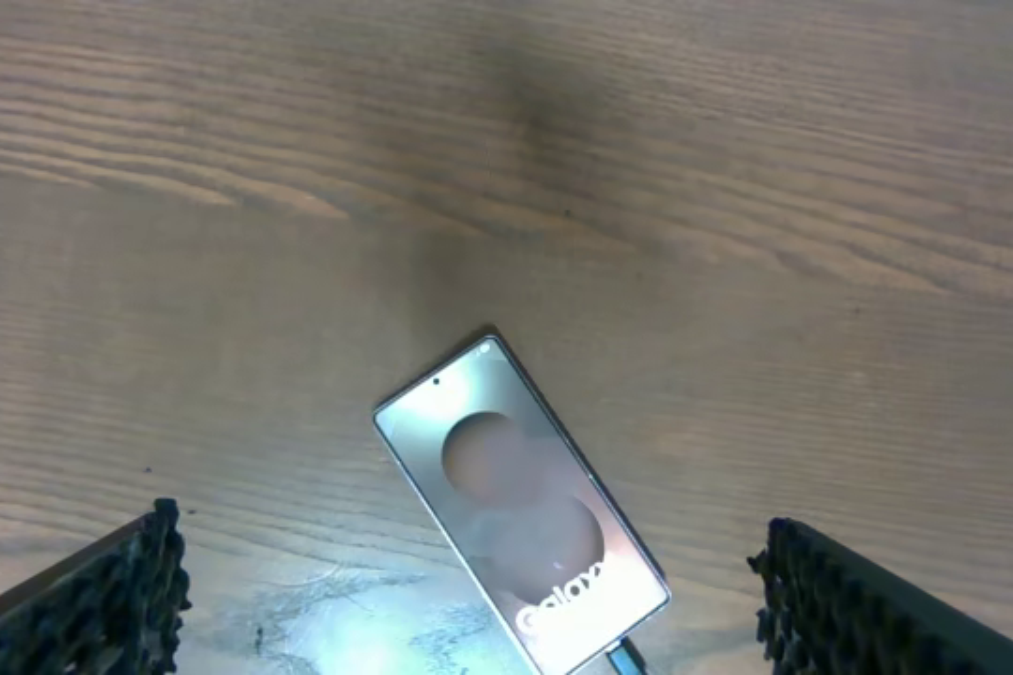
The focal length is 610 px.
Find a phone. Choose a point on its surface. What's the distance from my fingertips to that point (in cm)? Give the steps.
Where the fingertips would meet: at (482, 554), depth ≈ 9.5 cm
Phone: at (520, 507), depth ≈ 30.7 cm
Forward = object depth - fingertip depth = 30.7 - 9.5 = 21.2 cm
Right of the fingertips ≈ 1.7 cm
Down from the fingertips ≈ 5.1 cm
Straight-line distance = sqrt(forward^2 + right^2 + down^2) = sqrt(21.2^2 + 1.7^2 + 5.1^2) = 21.9 cm
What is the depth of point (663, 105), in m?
0.356
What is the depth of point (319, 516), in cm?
31.0
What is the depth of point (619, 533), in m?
0.308
